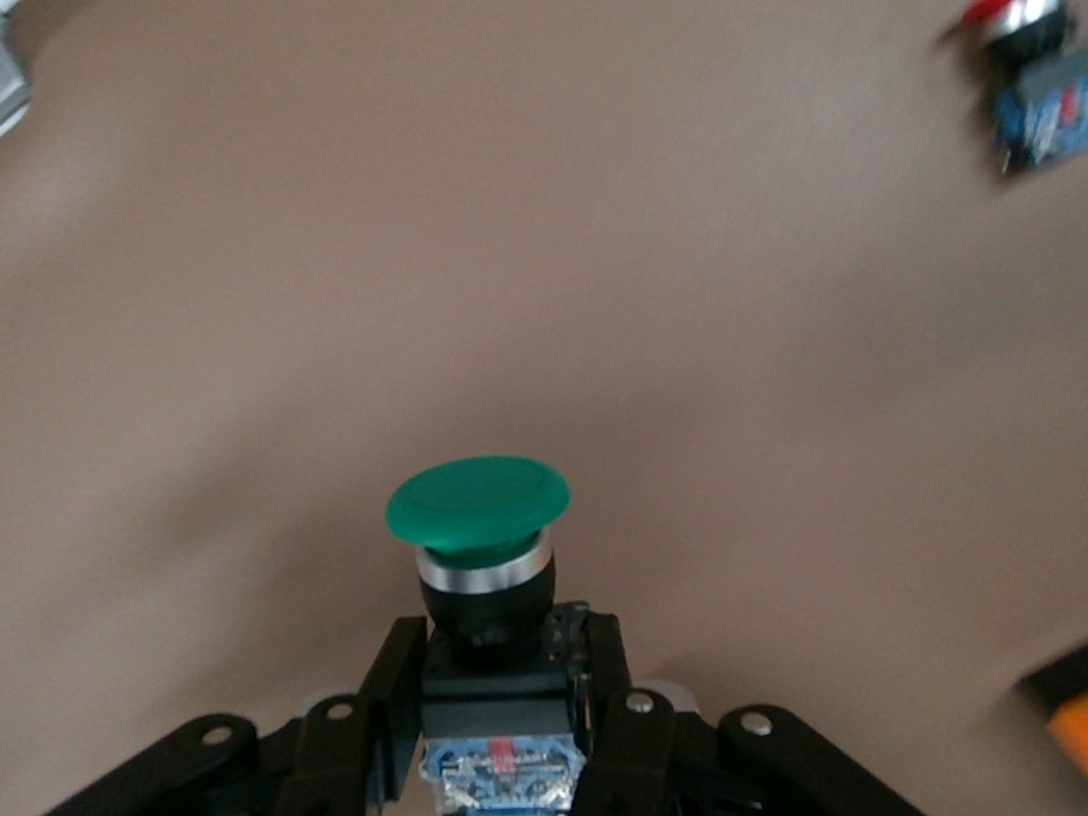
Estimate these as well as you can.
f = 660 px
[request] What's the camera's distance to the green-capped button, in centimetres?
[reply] 14.3 centimeters.
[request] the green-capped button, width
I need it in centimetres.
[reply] 4.0 centimeters.
